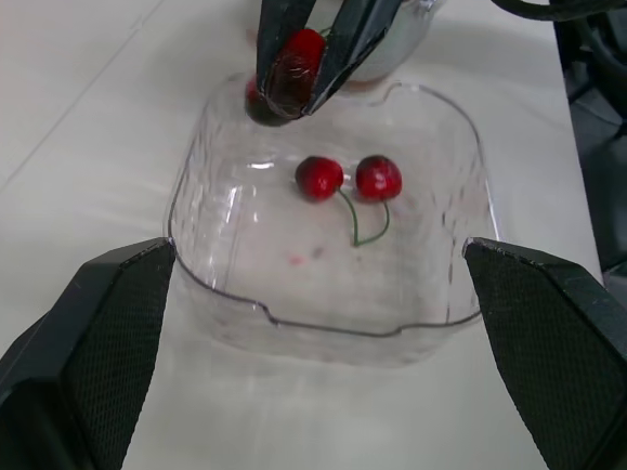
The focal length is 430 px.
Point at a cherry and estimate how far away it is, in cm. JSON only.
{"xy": [317, 175], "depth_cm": 27.6}
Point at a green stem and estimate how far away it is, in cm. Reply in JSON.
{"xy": [358, 242], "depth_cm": 27.4}
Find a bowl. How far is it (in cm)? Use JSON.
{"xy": [278, 279], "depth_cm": 25.4}
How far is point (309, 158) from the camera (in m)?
0.283
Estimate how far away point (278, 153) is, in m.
0.306
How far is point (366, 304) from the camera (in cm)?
25.1
